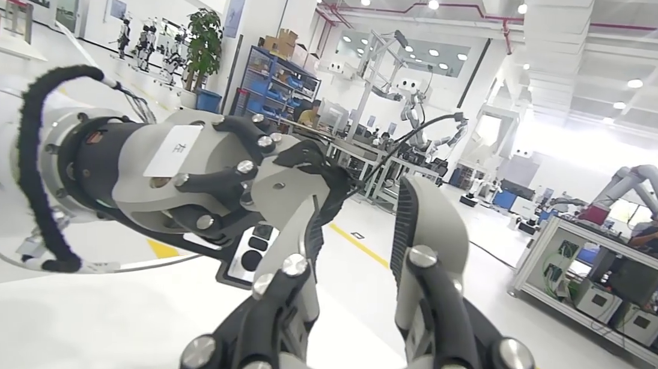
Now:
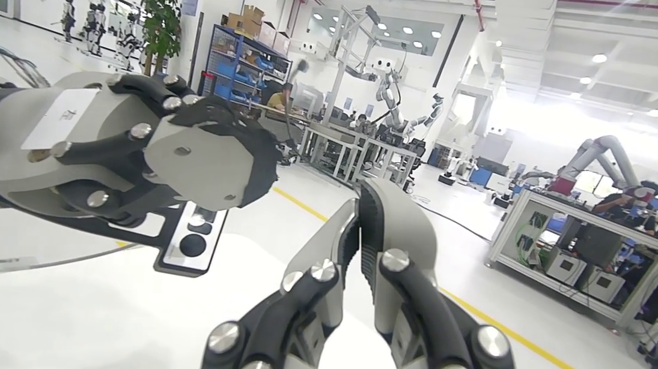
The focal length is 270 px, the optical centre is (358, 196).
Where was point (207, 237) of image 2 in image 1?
[263, 253]
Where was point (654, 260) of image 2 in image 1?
out of view
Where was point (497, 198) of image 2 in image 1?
[522, 223]
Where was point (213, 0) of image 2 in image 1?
[252, 24]
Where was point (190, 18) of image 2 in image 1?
[230, 39]
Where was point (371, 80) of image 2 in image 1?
[396, 100]
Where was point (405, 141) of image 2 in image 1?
[427, 160]
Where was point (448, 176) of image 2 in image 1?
[470, 197]
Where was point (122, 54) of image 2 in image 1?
[167, 70]
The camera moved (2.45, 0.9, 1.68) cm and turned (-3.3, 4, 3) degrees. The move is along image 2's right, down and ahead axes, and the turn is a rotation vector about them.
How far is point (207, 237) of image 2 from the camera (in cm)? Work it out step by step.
Same point in image 1: (263, 253)
Lens distortion: small
With the camera's turn undone = (263, 253) rotated by (3.3, -4, -3) degrees = (245, 244)
Disparity in x = 245 − 207 = 38 px
Pixels from centre = 245 − 358 = -113 px
Depth = (focal length × move right − pixels from centre × move ahead) ÷ disparity = (270 × 2.45 − (-113) × 1.68) ÷ 38 = (661.5 − (-189.84)) ÷ 38 = 851.34 ÷ 38 = 22.4 cm
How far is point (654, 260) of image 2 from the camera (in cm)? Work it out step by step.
Same point in image 1: out of view, so can't triangulate
Estimated depth ≈ 232.3 cm
